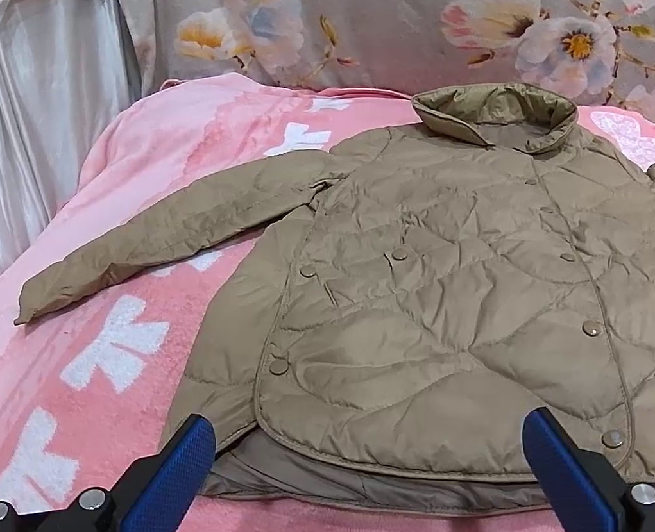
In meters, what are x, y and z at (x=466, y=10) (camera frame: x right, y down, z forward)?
(0.226, -0.455, 0.555)

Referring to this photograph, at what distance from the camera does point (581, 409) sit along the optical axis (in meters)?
0.174

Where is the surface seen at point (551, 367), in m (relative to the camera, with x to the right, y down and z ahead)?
(0.131, 0.058, 0.199)

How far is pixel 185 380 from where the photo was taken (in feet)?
0.837

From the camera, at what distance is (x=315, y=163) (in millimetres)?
500

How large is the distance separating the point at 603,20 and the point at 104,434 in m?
0.925

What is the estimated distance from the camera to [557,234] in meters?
0.319

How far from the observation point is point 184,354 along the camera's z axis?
301 mm

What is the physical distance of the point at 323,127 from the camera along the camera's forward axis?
0.667 metres

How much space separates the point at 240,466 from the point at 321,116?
62.5 centimetres

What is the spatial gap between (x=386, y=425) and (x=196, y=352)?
148 mm

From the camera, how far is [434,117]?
516 mm

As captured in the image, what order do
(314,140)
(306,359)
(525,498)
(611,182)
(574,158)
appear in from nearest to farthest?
1. (525,498)
2. (306,359)
3. (611,182)
4. (574,158)
5. (314,140)

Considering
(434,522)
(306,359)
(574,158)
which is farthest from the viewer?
(574,158)

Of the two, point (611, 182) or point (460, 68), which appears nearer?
point (611, 182)

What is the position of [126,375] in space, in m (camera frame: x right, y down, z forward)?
(-0.169, 0.086, 0.289)

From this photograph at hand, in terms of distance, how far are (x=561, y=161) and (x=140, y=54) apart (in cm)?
81.2

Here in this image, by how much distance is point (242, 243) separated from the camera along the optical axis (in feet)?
1.379

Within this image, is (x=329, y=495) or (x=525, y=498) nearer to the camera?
(x=525, y=498)

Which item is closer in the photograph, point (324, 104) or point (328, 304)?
point (328, 304)

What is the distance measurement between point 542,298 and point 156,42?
87.6 centimetres

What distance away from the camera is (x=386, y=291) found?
11.59 inches

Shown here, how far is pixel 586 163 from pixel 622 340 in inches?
13.53
